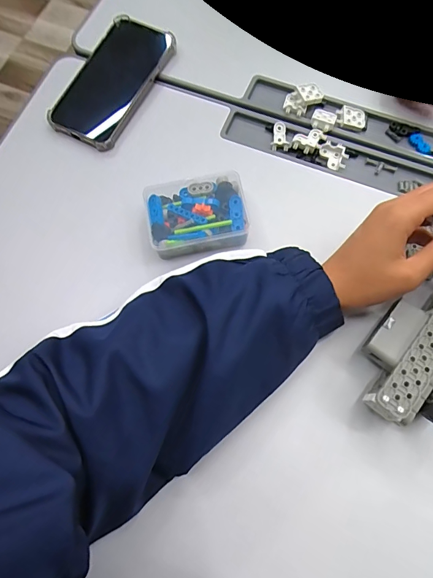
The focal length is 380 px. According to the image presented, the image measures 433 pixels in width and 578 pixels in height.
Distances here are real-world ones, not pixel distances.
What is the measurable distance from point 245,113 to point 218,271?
0.692ft

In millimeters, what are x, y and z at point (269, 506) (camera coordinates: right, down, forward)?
(44, 178, 311)

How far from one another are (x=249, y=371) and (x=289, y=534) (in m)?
0.137

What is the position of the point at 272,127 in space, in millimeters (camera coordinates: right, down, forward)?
(61, -179, 419)

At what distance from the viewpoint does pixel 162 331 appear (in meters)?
0.301

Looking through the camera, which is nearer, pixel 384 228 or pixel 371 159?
pixel 384 228

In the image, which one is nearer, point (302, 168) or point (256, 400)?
point (256, 400)

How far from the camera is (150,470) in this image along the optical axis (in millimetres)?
291

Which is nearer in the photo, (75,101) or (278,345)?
(278,345)

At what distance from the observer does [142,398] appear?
0.283 m

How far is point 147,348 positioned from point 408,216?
0.726 ft

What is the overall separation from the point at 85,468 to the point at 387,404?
22.3 cm

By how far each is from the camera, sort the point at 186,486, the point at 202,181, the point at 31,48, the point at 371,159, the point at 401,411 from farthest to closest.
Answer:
the point at 31,48, the point at 371,159, the point at 202,181, the point at 186,486, the point at 401,411

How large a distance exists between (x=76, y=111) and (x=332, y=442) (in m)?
0.431

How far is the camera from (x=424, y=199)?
11.33 inches

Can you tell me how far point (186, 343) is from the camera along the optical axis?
300 millimetres

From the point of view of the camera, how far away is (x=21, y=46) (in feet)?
4.239

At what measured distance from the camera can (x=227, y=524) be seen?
0.309 metres

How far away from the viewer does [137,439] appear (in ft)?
0.910

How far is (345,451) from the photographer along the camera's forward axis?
320 mm

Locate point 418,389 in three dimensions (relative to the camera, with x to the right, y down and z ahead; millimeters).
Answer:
(154, 77, 290)

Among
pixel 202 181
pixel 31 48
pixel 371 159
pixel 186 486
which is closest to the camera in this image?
pixel 186 486

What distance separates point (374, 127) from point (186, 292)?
0.288 m
